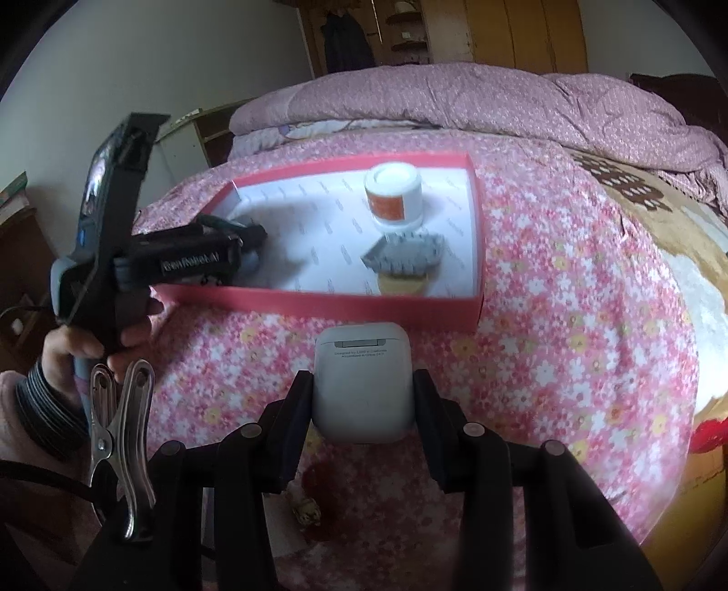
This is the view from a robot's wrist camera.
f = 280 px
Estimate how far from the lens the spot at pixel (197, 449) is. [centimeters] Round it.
7 cm.
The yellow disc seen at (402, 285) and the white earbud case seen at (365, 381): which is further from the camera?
The yellow disc.
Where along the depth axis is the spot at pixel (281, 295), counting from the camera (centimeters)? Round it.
16 cm.
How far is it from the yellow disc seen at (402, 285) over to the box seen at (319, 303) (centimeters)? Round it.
5 cm.
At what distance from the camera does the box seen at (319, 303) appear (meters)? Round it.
0.16 m.
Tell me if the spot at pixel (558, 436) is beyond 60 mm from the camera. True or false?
True.
